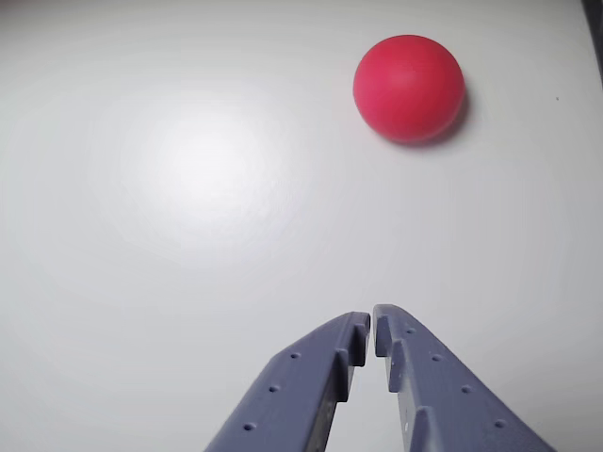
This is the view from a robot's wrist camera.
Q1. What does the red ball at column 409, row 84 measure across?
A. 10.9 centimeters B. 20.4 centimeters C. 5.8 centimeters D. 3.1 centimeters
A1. C.

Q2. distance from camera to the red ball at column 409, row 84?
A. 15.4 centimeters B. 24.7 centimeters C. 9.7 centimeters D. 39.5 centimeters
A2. B.

